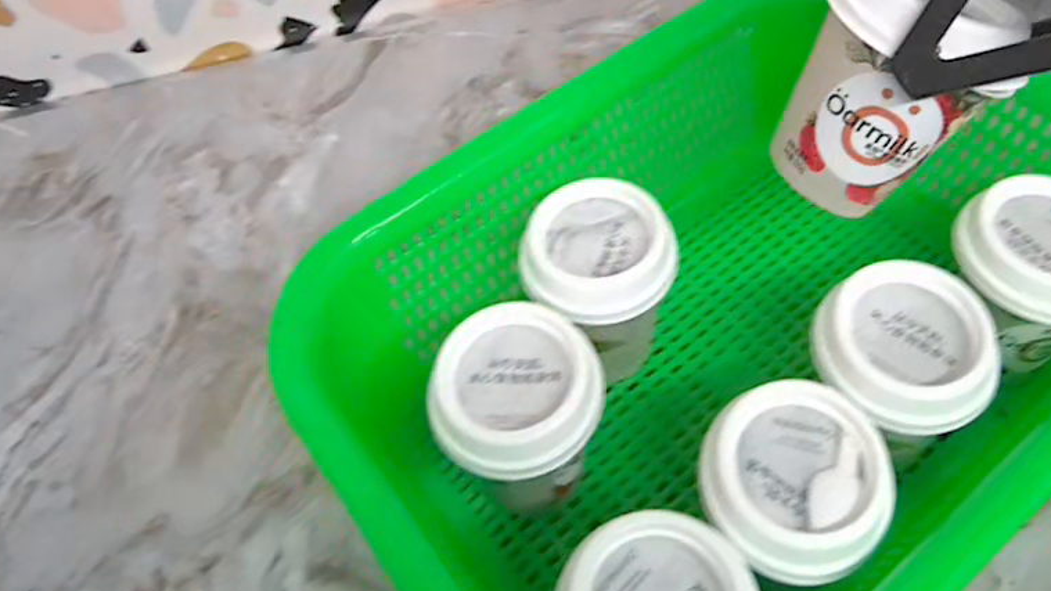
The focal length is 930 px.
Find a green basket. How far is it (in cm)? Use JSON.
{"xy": [668, 115], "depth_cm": 50.0}
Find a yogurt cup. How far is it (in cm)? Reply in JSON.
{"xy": [511, 392], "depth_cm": 38.0}
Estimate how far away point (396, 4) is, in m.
0.69
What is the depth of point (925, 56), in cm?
30.0
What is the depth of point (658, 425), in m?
0.44
